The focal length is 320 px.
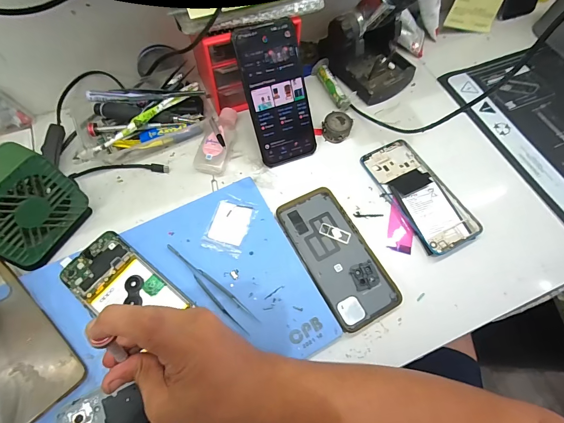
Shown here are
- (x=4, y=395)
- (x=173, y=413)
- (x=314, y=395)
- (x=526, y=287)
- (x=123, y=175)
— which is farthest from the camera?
(x=123, y=175)

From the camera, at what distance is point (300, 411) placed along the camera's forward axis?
25.3 cm

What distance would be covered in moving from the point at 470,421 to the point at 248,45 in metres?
0.42

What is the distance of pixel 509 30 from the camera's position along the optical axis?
23.56 inches

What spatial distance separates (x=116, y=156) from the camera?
42.6 centimetres

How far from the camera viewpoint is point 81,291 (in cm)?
34.1

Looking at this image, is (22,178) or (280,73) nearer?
(22,178)

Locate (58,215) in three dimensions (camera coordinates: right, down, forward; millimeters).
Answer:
(-248, 5, 356)

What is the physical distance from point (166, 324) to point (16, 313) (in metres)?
0.22

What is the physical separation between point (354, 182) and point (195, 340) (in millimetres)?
291

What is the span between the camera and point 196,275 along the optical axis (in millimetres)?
357

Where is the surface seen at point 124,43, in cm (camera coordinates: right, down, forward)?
(-21.3, -22.7, 43.4)

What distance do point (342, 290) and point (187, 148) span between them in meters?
0.28

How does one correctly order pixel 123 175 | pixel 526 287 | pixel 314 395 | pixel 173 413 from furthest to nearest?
pixel 123 175, pixel 526 287, pixel 314 395, pixel 173 413

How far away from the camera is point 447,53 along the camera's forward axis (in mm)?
590

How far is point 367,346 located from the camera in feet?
1.12

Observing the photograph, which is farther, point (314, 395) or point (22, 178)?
point (22, 178)

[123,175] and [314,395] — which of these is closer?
[314,395]

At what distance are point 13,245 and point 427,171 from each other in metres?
0.49

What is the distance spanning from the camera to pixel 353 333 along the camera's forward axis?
0.34m

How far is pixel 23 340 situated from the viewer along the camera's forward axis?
312 mm

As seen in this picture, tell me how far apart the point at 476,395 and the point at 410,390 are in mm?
56

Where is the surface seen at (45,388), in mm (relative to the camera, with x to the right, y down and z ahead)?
(-219, 165, 298)
